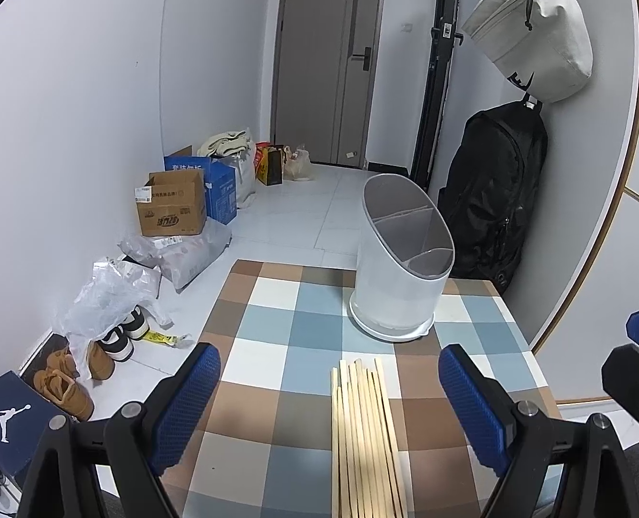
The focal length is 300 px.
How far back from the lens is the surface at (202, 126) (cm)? The camera is 148 cm from the surface at (202, 126).
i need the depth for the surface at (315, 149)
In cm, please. Maybe 253 cm.
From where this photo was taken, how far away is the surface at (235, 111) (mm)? The surface at (235, 111) sits about 1864 mm away.
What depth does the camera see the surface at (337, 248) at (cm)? Roughly 135 cm from the viewpoint.
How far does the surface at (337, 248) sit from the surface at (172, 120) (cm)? That's roughly 102 cm.
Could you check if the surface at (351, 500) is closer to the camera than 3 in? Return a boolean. false
